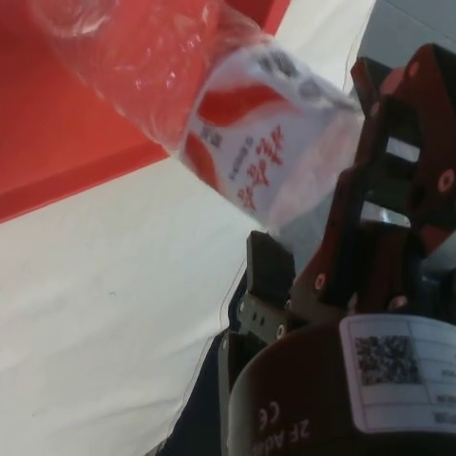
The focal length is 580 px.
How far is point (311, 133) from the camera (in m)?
0.21
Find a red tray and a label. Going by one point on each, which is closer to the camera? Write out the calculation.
Red tray: pixel (30, 140), depth: about 32.7 cm
Label: pixel (262, 111), depth: about 21.3 cm
Depths: 21.3 < 32.7
Closer: label
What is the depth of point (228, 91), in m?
0.22
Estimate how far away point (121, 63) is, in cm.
24.7
